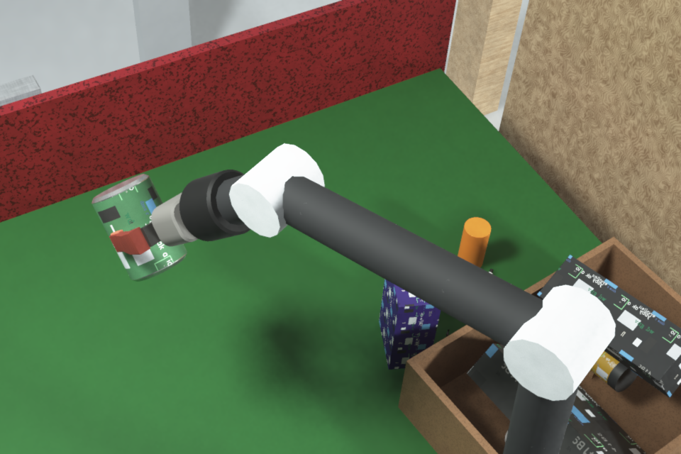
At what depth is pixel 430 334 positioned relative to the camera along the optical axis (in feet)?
4.862

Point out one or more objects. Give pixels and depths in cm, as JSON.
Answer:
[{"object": "cylinder", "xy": [474, 240], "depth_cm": 161.4}, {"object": "box", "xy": [635, 327], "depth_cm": 139.8}]

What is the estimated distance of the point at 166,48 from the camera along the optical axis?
271.9cm

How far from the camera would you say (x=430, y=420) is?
1426 mm

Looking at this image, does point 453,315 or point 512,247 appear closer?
point 453,315

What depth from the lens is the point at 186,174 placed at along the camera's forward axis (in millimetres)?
1775

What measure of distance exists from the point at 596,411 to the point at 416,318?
0.913 ft

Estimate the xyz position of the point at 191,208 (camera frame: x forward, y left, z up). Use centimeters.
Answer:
(109.9, 15.8, 2.0)

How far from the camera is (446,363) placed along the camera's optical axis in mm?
1472

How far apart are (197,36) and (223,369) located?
1.659 meters

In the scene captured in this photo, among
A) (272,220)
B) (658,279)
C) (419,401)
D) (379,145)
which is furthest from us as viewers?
(379,145)

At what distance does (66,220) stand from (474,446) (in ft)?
2.526

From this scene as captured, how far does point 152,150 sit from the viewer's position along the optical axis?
1746mm

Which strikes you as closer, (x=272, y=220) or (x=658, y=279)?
(x=272, y=220)

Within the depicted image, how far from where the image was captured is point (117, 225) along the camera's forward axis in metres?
1.201

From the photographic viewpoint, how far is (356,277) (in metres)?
1.648

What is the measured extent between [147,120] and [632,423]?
0.885m

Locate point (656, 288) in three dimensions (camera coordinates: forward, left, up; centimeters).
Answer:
(152.6, -46.3, -9.0)
